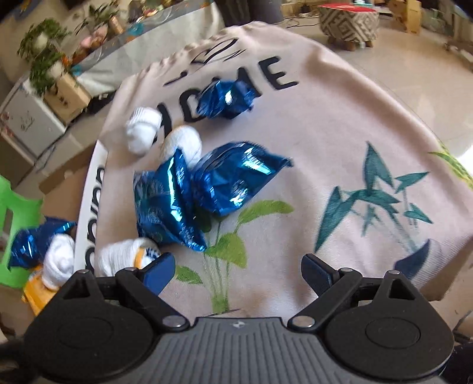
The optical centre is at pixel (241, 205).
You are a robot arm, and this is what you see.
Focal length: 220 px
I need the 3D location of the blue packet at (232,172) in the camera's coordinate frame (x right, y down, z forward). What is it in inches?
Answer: (-0.2, -1.1, 7.5)
